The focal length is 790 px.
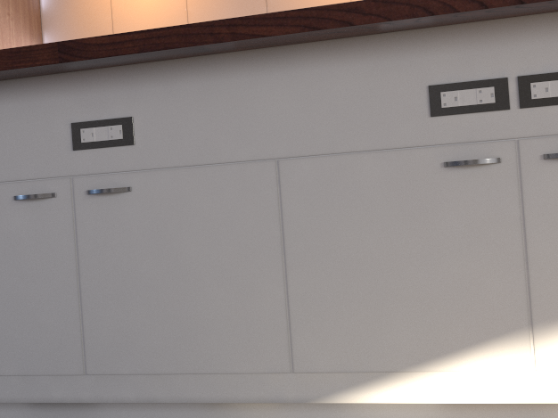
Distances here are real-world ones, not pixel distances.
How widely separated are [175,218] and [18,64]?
507mm

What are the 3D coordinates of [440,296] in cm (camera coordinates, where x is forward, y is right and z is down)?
(170, 35, 19)

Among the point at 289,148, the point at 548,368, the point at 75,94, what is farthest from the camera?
the point at 75,94

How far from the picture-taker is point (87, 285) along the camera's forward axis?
1.91m

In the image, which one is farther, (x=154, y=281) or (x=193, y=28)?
(x=154, y=281)

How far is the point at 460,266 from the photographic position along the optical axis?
169 centimetres

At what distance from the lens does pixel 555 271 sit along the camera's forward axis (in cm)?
164

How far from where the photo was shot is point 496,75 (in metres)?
1.65

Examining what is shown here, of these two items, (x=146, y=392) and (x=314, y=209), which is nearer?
(x=314, y=209)

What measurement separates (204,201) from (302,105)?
0.32 meters

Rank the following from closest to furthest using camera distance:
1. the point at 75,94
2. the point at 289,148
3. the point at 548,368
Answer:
the point at 548,368 → the point at 289,148 → the point at 75,94

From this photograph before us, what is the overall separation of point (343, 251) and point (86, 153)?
0.66 metres

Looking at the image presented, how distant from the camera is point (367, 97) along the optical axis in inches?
67.7

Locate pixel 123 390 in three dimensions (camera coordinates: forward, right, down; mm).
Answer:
(1895, -372, 434)

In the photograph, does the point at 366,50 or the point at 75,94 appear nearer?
the point at 366,50

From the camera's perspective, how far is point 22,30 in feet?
15.3

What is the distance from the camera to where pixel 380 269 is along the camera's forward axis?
1.73 m

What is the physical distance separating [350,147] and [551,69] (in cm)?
44

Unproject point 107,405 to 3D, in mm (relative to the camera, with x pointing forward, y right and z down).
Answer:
(1970, -426, 489)

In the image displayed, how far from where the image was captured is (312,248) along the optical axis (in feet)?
5.79

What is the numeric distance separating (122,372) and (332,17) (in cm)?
96

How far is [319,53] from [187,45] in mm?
292

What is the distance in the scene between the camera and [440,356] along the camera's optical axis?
67.1 inches
